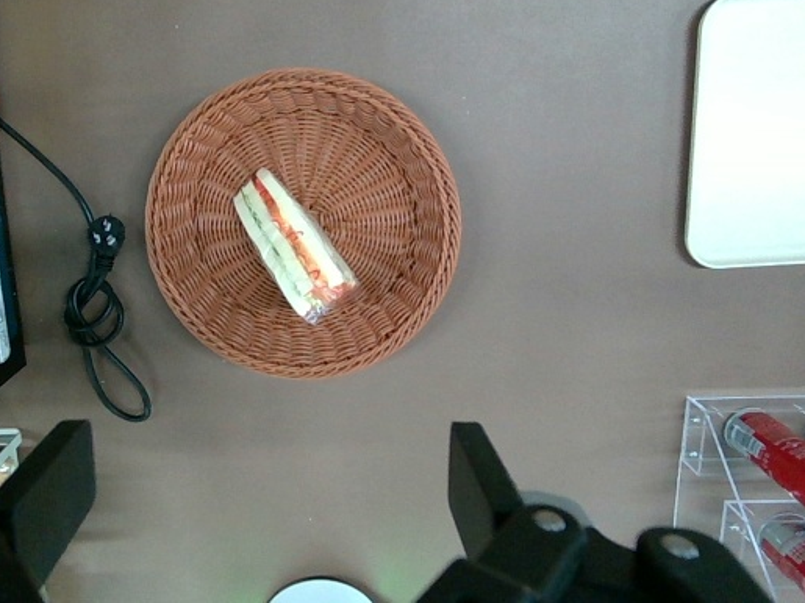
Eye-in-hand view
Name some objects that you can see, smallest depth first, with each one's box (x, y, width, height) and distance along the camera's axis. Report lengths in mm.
- wrapped sandwich: [234, 169, 122, 154]; 514 mm
- brown wicker basket: [145, 69, 316, 309]; 588 mm

